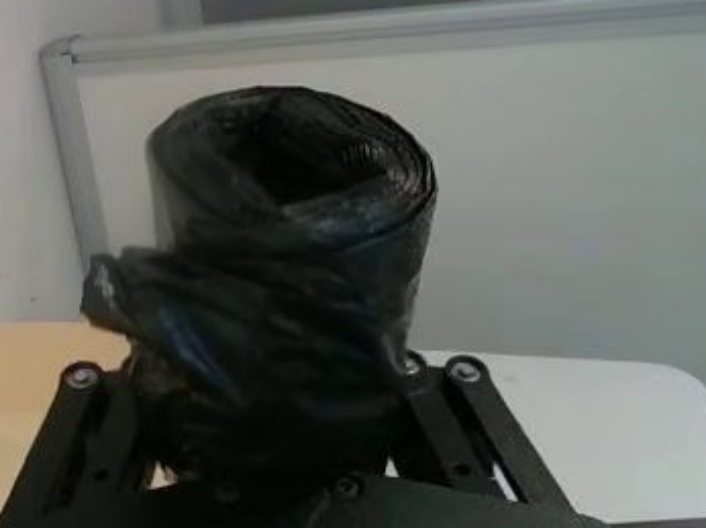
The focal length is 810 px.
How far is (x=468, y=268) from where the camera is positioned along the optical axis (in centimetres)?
72.0

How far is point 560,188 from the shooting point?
2.244 ft

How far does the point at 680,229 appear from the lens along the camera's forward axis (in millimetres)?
692

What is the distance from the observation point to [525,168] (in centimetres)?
67.9

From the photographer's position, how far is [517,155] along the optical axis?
26.56 inches

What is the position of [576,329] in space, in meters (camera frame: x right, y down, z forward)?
(0.193, 0.057, 0.740)

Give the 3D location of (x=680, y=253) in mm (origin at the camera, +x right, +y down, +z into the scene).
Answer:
(266, -9, 701)

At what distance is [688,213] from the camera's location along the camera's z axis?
26.96 inches

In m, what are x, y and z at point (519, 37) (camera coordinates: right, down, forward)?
(0.126, -0.174, 0.633)

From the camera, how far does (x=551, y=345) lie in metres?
0.751

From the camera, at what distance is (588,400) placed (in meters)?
0.631

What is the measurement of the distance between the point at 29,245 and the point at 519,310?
0.435 metres

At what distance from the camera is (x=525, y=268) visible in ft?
2.350

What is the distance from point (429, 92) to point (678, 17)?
0.185 m
